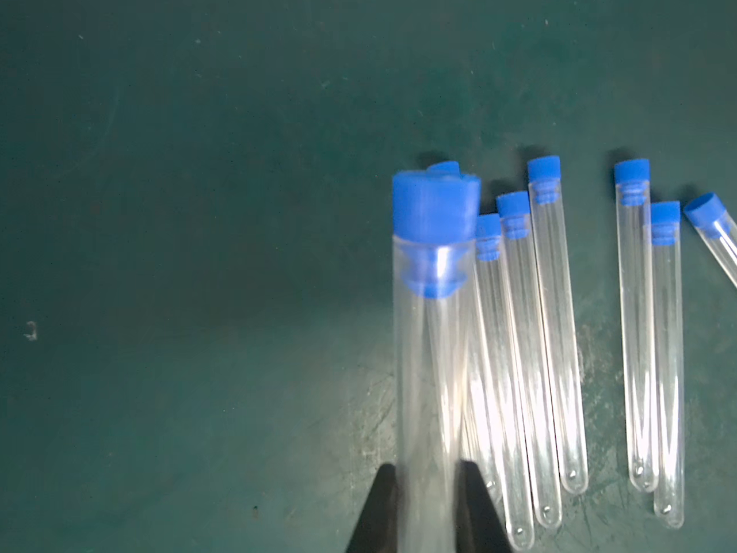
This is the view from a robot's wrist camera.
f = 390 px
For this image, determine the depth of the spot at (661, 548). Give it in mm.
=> around 184 millimeters
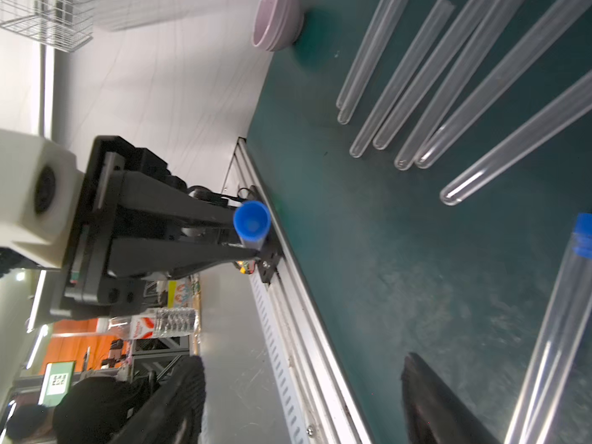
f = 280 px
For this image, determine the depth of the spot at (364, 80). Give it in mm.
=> around 327 millimeters
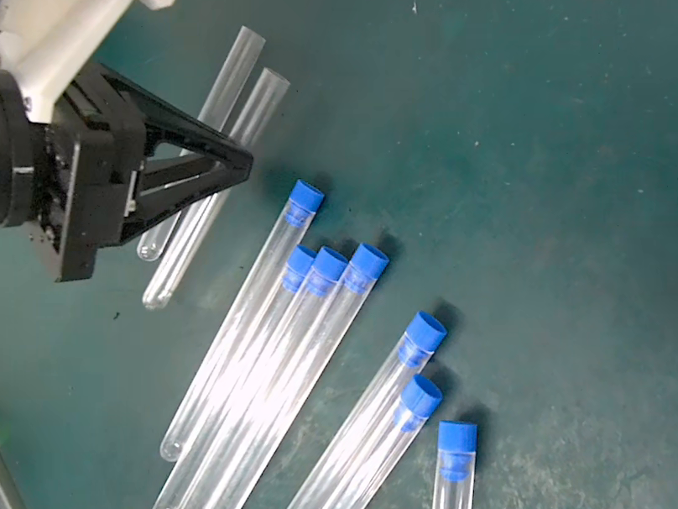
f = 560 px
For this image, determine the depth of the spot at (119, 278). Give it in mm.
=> around 419 millimeters
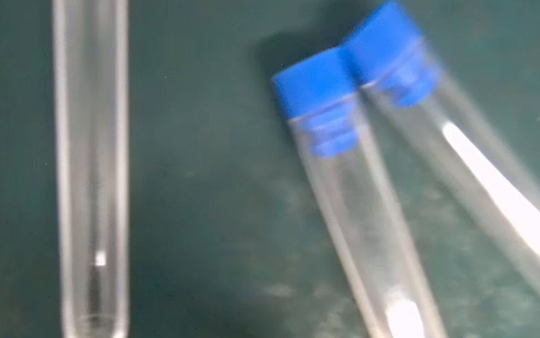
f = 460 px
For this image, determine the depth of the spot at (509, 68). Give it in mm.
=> around 120 millimeters
